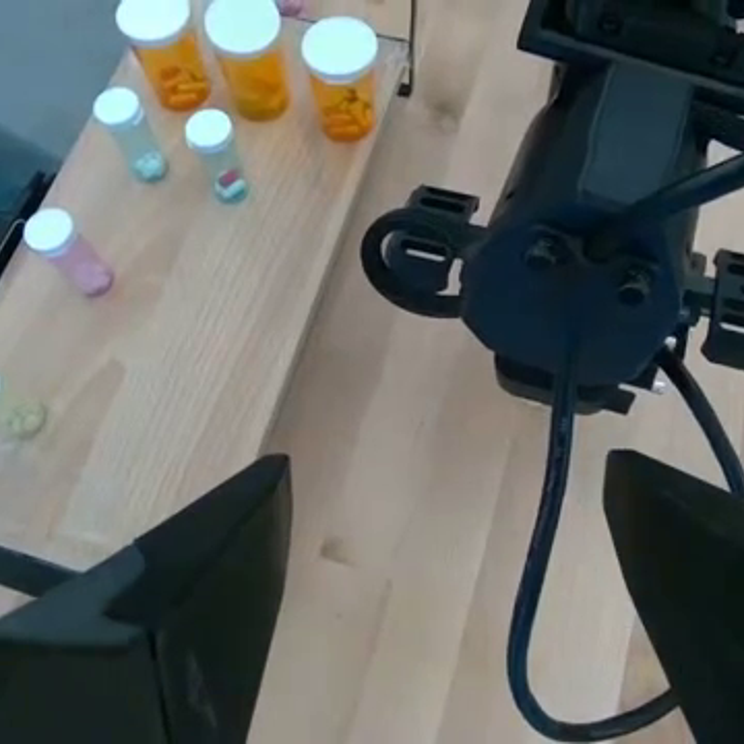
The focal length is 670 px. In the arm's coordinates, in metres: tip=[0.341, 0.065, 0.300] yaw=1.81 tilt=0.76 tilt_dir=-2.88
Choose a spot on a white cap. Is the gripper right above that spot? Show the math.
White cap: at (339, 44)
Going straight down, the gripper lands at: (423, 601)
Error right in the image ≈ -0.048 m
Error up in the image ≈ 0.305 m
Image right, in the arm's axes = (cos(yaw), sin(yaw)) = (cos(1.81), sin(1.81)) = (-0.237, 0.972)
Image up, in the arm's axes = (-sin(yaw), cos(yaw)) = (-0.972, -0.237)
Move = error right × image right + error up × image up = -0.048 × (-0.237, 0.972) + 0.305 × (-0.972, -0.237) = (-0.285, -0.119) m
Goal = tip + move = (0.341, 0.065) + (-0.285, -0.119) = (0.056, -0.054) m
Distance to move = √((-0.285)² + (-0.119)²) = 0.309 m
Lined up (within 0.02 m)? 0.309 ≥ 0.02, so no
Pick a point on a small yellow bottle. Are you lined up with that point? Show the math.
Small yellow bottle: at (170, 52)
Going straight down, the gripper lands at: (423, 601)
Error right in the image ≈ -0.157 m
Error up in the image ≈ 0.316 m
Image right, in the arm's axes = (cos(yaw), sin(yaw)) = (cos(1.81), sin(1.81)) = (-0.237, 0.972)
Image up, in the arm's axes = (-sin(yaw), cos(yaw)) = (-0.972, -0.237)
Move = error right × image right + error up × image up = -0.157 × (-0.237, 0.972) + 0.316 × (-0.972, -0.237) = (-0.270, -0.227) m
Goal = tip + move = (0.341, 0.065) + (-0.270, -0.227) = (0.071, -0.162) m
Distance to move = √((-0.270)² + (-0.227)²) = 0.353 m
Lined up (within 0.02 m)? 0.353 ≥ 0.02, so no
